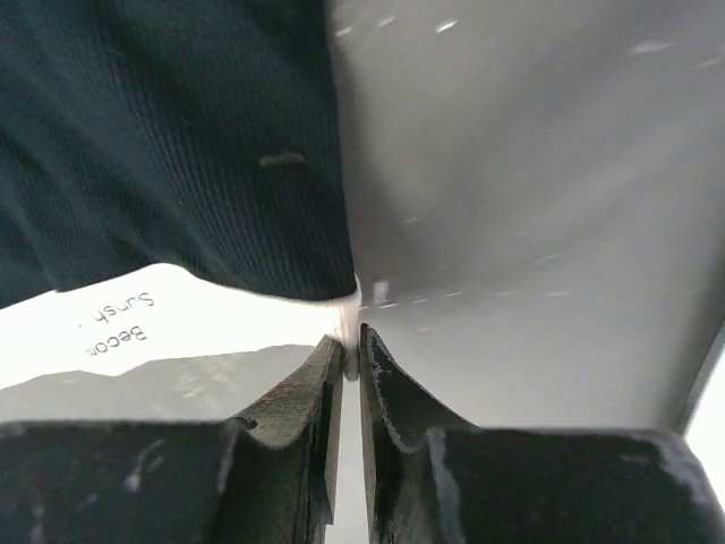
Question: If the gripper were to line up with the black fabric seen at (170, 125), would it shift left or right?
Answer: Left

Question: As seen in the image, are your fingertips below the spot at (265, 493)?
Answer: No

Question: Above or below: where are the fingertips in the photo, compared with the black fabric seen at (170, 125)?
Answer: Below

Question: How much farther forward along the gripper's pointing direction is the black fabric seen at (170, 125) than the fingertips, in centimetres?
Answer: 3.5 cm

